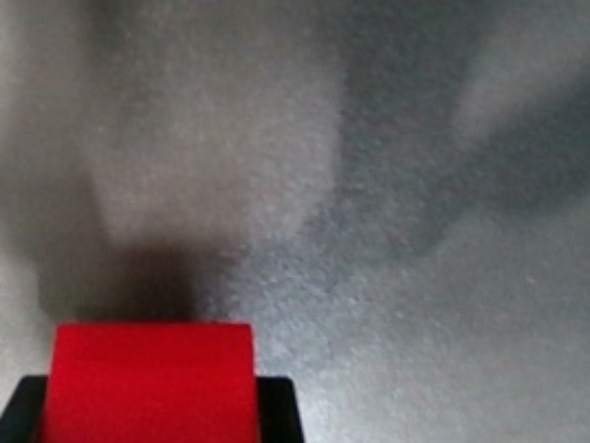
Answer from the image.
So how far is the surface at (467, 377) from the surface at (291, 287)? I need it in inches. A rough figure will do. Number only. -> 2
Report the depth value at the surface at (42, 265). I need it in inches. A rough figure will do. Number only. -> 6
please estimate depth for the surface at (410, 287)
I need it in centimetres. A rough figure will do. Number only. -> 16
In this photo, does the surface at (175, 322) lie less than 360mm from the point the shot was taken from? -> Yes.
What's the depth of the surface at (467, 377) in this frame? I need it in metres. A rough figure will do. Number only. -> 0.19
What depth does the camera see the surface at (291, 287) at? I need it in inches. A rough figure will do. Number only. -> 6
